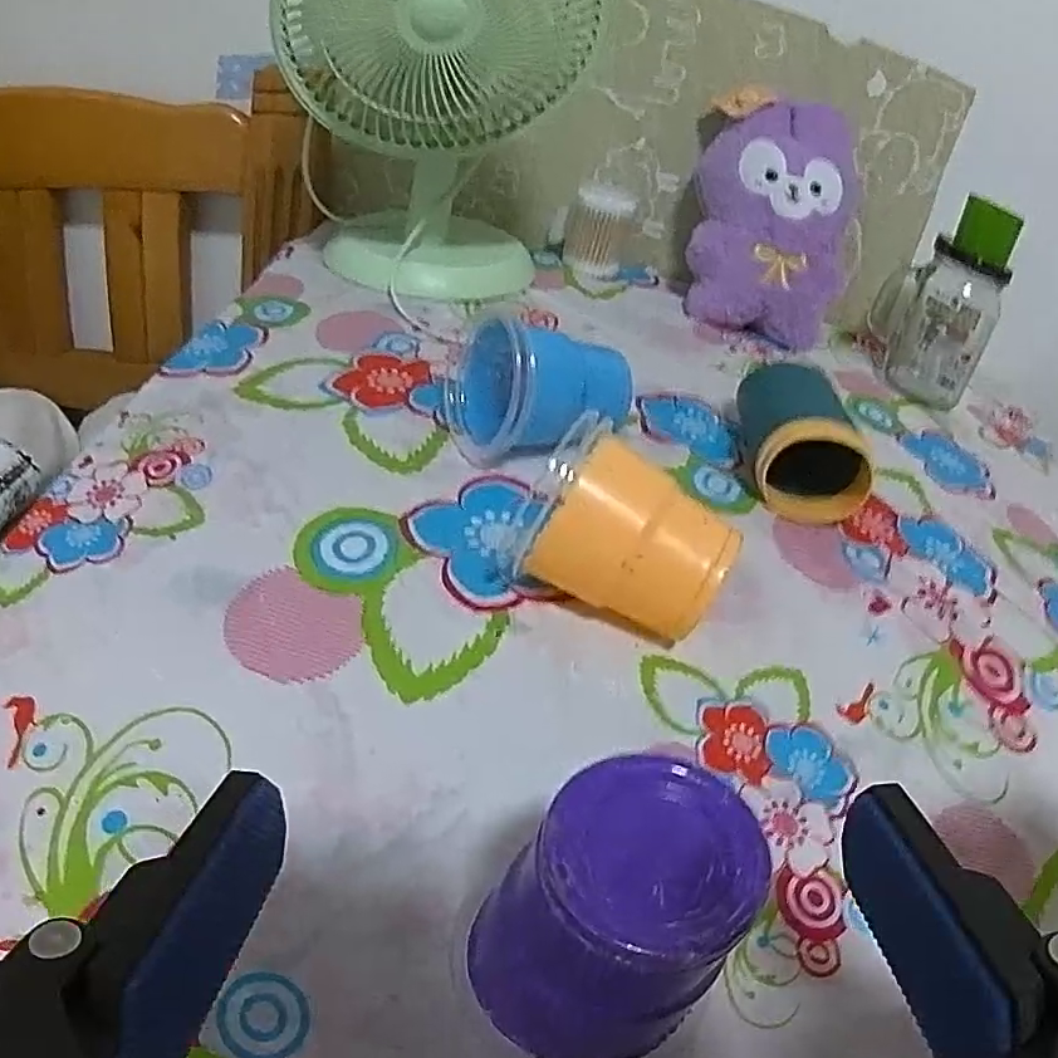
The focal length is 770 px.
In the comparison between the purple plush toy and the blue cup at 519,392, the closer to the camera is the blue cup.
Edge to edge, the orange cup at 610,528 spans 8 cm.
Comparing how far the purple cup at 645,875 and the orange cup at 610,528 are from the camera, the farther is the orange cup.
